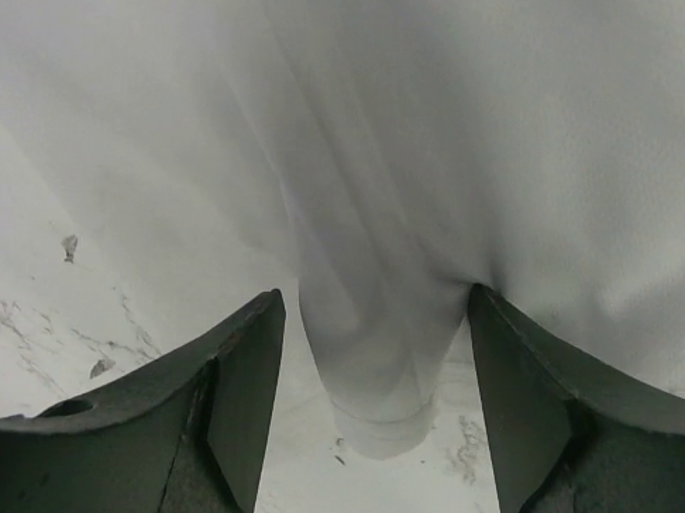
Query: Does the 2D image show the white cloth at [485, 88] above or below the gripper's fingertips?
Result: above
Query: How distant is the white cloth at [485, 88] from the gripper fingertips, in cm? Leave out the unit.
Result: 6.2
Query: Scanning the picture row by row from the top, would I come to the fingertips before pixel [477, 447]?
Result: yes
